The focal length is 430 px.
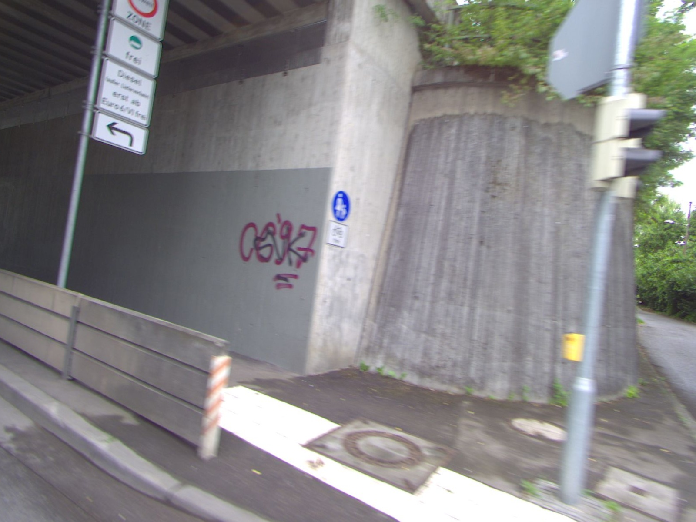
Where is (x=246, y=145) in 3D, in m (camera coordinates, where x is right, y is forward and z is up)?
(-1.53, 6.63, 1.68)

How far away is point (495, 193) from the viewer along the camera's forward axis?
19.9ft

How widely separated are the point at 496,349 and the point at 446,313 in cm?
79

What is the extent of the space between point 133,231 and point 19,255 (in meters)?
5.30

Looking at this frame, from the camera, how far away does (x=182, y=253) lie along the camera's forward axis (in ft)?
23.8

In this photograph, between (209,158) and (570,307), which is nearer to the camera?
(570,307)

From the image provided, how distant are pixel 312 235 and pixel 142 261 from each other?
13.1 feet

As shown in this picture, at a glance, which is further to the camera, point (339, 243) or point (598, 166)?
point (339, 243)

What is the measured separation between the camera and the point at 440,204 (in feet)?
20.5

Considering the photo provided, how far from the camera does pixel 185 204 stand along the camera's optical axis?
7384 millimetres

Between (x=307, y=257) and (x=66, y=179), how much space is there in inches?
300

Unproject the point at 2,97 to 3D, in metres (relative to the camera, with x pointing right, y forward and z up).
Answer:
(-9.70, 12.61, 4.42)

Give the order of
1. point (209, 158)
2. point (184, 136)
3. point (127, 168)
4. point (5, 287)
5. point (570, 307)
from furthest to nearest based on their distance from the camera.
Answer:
point (127, 168)
point (184, 136)
point (209, 158)
point (570, 307)
point (5, 287)

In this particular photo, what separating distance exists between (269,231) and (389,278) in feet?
6.05

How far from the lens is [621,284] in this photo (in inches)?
251

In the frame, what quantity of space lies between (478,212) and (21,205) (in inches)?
462

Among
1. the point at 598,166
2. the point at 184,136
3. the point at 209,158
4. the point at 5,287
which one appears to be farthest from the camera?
the point at 184,136

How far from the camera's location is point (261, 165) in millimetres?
6363

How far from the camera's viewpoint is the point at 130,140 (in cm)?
546

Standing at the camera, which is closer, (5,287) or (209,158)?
(5,287)

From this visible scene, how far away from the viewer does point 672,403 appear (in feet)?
19.7

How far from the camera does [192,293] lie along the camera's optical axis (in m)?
6.99

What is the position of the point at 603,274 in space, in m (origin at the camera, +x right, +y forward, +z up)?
(1.88, 3.08, -0.10)
